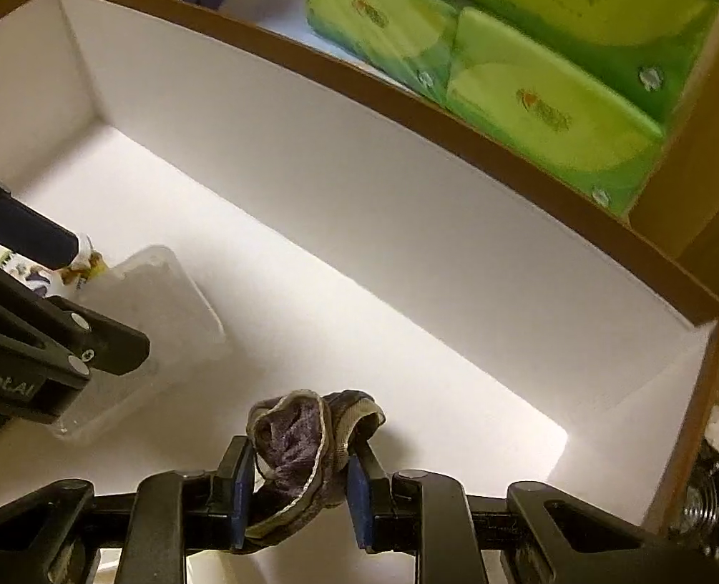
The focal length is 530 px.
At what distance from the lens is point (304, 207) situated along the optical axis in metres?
0.24

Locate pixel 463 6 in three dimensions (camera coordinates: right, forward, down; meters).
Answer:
(0.060, 0.259, -0.156)

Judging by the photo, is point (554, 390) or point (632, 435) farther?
point (554, 390)

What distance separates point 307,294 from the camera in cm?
25.2

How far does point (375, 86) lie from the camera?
0.16 m

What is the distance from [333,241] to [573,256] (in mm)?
116

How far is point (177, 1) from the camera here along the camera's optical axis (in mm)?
185

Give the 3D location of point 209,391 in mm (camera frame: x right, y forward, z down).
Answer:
(-64, 223, 43)

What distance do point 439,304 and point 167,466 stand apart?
0.437 feet

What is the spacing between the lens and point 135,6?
200mm

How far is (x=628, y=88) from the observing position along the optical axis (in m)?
0.22

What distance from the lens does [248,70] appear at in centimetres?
19.0

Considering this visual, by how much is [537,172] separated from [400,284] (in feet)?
0.32

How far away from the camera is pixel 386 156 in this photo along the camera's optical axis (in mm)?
181

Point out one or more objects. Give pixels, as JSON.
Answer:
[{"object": "purple velvet scrunchie", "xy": [295, 437]}, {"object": "clear plastic case", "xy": [174, 294]}]

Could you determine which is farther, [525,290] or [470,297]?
[470,297]

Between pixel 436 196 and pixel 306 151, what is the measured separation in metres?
0.06

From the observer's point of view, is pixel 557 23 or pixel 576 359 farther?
pixel 557 23
